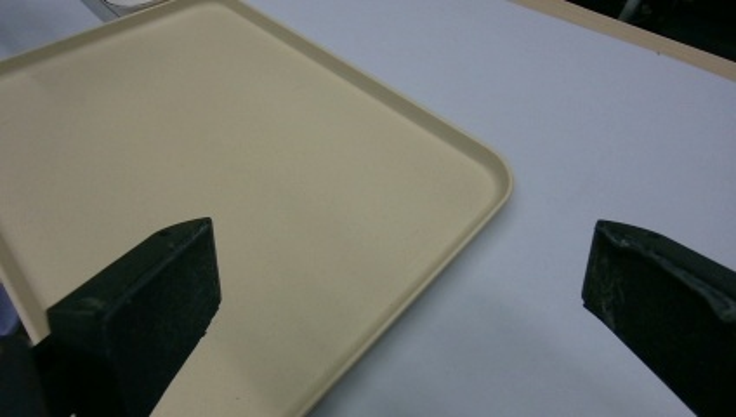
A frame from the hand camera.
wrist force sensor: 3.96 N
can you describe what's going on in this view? a shallow tray with a raised rim and rounded corners sits on a smooth, pale surface, with nothing on the part of it in view. two gripper fingers poke in from the lower left and lower right. there's a dark, unclear area past the edge of the surface at the top right.
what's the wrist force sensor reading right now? the wrist force sensor reads 3.96 N.
Answer this for the image: pixel 302,86 closer to the camera than pixel 167,320? (Y/N) N
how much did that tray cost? can't tell from a photo.
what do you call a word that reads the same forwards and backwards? it's called a palindrome.
Depth order question: does pixel 335,277 come after pixel 70,35 going away from the camera? (Y/N) N
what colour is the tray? the tray is beige.
60 cm — is pixel 589,65 closer than that to the camera? (Y/N) Y
Which object lies further away from the lens, pixel 674,398 or the beige tray at 261,157? Answer in a sentence. Of pixel 674,398 and the beige tray at 261,157, the one sitting further away is the beige tray at 261,157.
